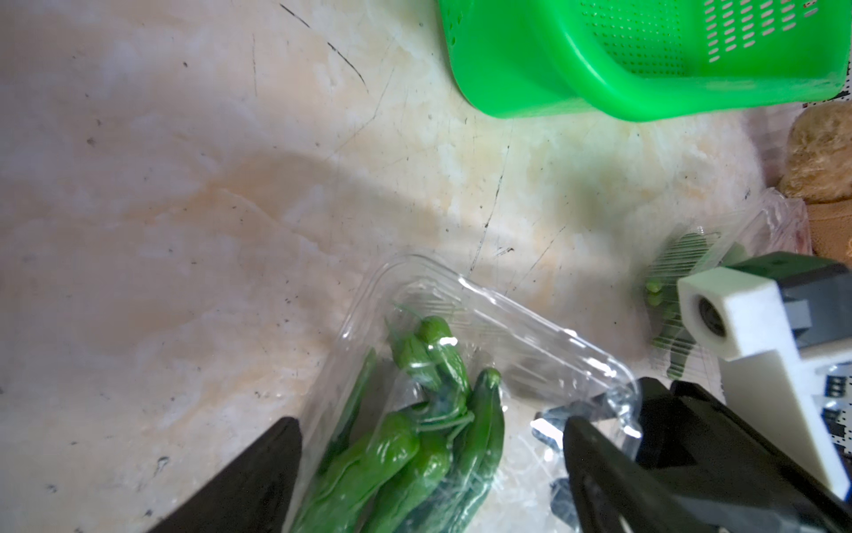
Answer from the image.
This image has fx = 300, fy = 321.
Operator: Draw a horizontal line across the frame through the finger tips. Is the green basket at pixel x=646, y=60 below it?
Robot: No.
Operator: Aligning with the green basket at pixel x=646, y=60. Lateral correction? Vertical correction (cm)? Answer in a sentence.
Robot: Lining the jaws up with the green basket at pixel x=646, y=60 requires a translation of 19.9 cm right and 12.0 cm up.
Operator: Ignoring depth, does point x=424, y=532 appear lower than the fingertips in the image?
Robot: Yes.
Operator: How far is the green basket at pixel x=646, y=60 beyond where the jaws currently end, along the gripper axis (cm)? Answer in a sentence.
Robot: The remaining forward travel before the fingers are even with the green basket at pixel x=646, y=60 is 26.2 cm.
